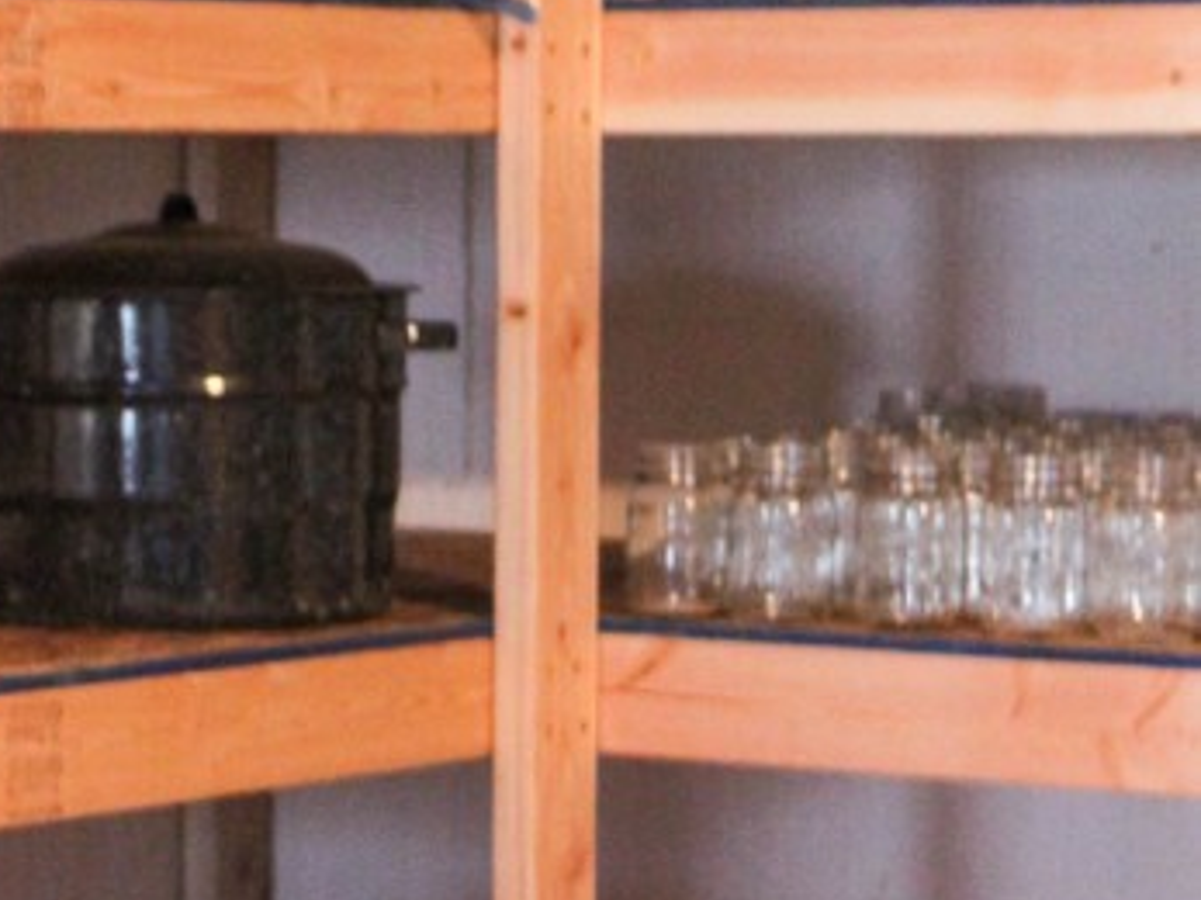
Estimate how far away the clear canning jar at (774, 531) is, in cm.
420.7
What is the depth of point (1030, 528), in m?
4.09
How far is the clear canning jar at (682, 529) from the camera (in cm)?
427.0
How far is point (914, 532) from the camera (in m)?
4.15
